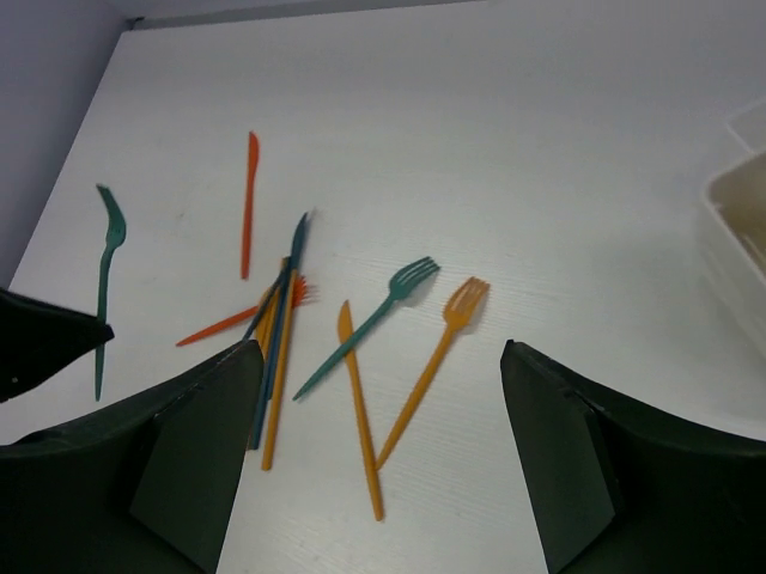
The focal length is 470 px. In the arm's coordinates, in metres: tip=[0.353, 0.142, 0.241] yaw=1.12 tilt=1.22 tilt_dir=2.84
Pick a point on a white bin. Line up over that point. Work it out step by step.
White bin: at (736, 203)
Where the gripper would land: (504, 407)
Offset right in the image ~ 0.150 m
Offset up in the image ~ 0.098 m
Image right, in the arm's axes = (cos(yaw), sin(yaw)) = (cos(1.12), sin(1.12)) = (0.436, 0.900)
Image up, in the arm's axes = (-sin(yaw), cos(yaw)) = (-0.900, 0.436)
Move = offset right * image right + offset up * image up = 0.150 * (0.436, 0.900) + 0.098 * (-0.900, 0.436) = (-0.023, 0.178) m
Target = tip + move = (0.353, 0.142) + (-0.023, 0.178) = (0.330, 0.320) m
Distance to move = sqrt((-0.023)**2 + 0.178**2) = 0.179 m
Lined up before moving (within 0.02 m)? 0.179 >= 0.02, so no
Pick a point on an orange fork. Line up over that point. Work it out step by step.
Orange fork: at (437, 359)
Where the gripper would land: (504, 407)
Offset right in the image ~ -0.050 m
Offset up in the image ~ 0.040 m
Image right, in the arm's axes = (cos(yaw), sin(yaw)) = (cos(1.12), sin(1.12)) = (0.436, 0.900)
Image up, in the arm's axes = (-sin(yaw), cos(yaw)) = (-0.900, 0.436)
Move = offset right * image right + offset up * image up = -0.050 * (0.436, 0.900) + 0.040 * (-0.900, 0.436) = (-0.058, -0.028) m
Target = tip + move = (0.353, 0.142) + (-0.058, -0.028) = (0.295, 0.114) m
Distance to move = sqrt((-0.058)**2 + (-0.028)**2) = 0.064 m
Lined up before moving (within 0.02 m)? 0.064 >= 0.02, so no
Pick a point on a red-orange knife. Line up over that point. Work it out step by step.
Red-orange knife: at (249, 203)
Where the gripper would land: (504, 407)
Offset right in the image ~ -0.259 m
Offset up in the image ~ 0.229 m
Image right, in the arm's axes = (cos(yaw), sin(yaw)) = (cos(1.12), sin(1.12)) = (0.436, 0.900)
Image up, in the arm's axes = (-sin(yaw), cos(yaw)) = (-0.900, 0.436)
Move = offset right * image right + offset up * image up = -0.259 * (0.436, 0.900) + 0.229 * (-0.900, 0.436) = (-0.319, -0.133) m
Target = tip + move = (0.353, 0.142) + (-0.319, -0.133) = (0.034, 0.009) m
Distance to move = sqrt((-0.319)**2 + (-0.133)**2) = 0.346 m
Lined up before moving (within 0.02 m)? 0.346 >= 0.02, so no
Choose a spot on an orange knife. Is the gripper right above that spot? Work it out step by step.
Orange knife: at (359, 407)
Where the gripper would land: (504, 407)
Offset right in the image ~ -0.121 m
Offset up in the image ~ 0.005 m
Image right, in the arm's axes = (cos(yaw), sin(yaw)) = (cos(1.12), sin(1.12)) = (0.436, 0.900)
Image up, in the arm's axes = (-sin(yaw), cos(yaw)) = (-0.900, 0.436)
Move = offset right * image right + offset up * image up = -0.121 * (0.436, 0.900) + 0.005 * (-0.900, 0.436) = (-0.057, -0.107) m
Target = tip + move = (0.353, 0.142) + (-0.057, -0.107) = (0.296, 0.035) m
Distance to move = sqrt((-0.057)**2 + (-0.107)**2) = 0.121 m
Lined up (within 0.02 m)? 0.121 >= 0.02, so no
